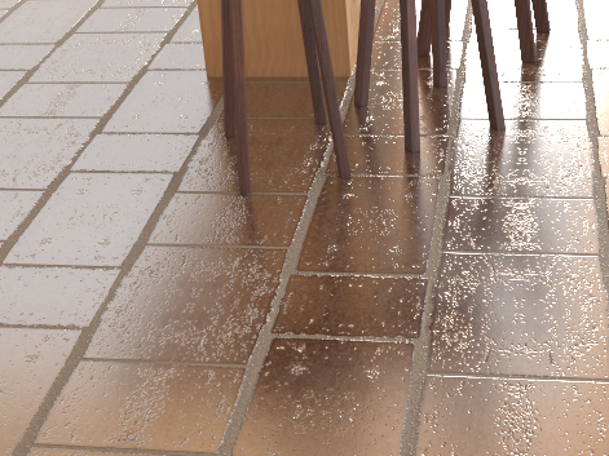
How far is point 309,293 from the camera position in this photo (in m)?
2.92

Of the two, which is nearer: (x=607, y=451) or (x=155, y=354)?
(x=607, y=451)

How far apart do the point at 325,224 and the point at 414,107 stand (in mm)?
536

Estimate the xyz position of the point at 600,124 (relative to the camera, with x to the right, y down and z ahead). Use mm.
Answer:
(943, -329, 3613)

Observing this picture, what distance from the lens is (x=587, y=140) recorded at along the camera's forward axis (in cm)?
353

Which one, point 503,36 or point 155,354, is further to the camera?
point 503,36

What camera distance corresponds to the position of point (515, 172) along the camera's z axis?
3384 millimetres

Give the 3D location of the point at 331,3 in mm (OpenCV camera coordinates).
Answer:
(95, -788, 3973)

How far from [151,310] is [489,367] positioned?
864mm

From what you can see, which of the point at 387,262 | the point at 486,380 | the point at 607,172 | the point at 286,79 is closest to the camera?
the point at 486,380

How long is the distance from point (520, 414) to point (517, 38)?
2.19 m

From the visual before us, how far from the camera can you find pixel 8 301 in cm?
300

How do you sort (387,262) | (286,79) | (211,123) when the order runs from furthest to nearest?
1. (286,79)
2. (211,123)
3. (387,262)

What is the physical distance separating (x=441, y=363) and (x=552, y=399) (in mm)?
271

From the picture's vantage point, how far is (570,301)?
2793 mm

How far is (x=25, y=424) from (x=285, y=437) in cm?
58

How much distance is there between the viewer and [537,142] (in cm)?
354

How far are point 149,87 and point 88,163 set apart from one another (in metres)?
0.60

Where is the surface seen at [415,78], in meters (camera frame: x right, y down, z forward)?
(0.34, -0.46, 3.47)

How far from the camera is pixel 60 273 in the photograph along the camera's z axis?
122 inches

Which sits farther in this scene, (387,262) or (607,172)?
(607,172)

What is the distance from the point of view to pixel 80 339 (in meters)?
2.83

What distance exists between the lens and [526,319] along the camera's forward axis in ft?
9.01
